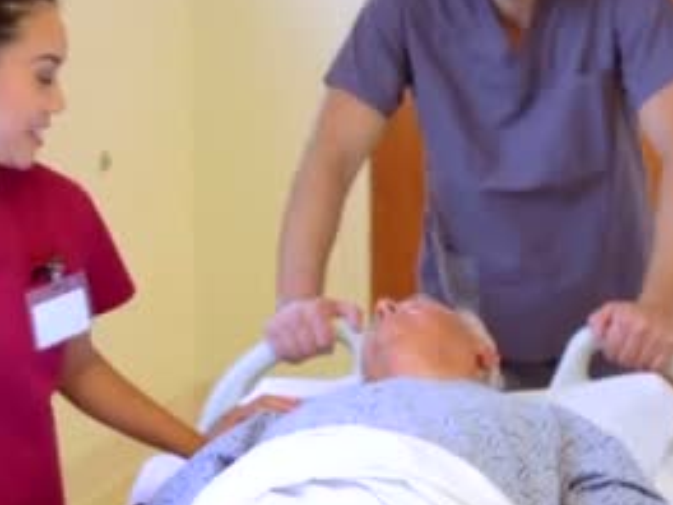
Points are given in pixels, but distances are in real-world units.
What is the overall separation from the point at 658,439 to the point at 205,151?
10.1 ft

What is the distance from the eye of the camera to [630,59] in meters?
2.86

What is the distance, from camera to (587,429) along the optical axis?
229 cm

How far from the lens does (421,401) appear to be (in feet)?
7.43

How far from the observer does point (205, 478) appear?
2344mm

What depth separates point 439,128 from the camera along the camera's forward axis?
9.74ft

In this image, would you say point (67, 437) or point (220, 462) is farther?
point (67, 437)

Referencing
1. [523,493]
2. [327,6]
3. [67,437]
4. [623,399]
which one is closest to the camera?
[523,493]

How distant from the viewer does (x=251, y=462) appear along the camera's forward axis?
85.0 inches

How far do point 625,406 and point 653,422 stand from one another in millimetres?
43

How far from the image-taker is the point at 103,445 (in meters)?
4.70

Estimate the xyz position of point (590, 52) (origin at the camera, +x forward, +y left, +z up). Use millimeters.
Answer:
(2868, -358, 283)

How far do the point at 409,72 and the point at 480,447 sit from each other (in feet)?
3.23

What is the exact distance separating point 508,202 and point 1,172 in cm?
90

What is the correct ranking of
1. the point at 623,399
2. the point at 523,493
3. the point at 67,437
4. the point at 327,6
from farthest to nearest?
the point at 327,6
the point at 67,437
the point at 623,399
the point at 523,493

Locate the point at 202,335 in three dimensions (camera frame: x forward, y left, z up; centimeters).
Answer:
(555, 37, -23)

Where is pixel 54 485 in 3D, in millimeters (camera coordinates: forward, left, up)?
(2317, 328, -272)

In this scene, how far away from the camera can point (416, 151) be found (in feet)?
17.8

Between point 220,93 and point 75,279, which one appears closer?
point 75,279

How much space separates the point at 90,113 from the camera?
4570 mm

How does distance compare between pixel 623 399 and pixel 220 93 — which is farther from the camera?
pixel 220 93

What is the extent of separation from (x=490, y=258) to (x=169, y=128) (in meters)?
2.40

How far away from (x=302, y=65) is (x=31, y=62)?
3235 mm
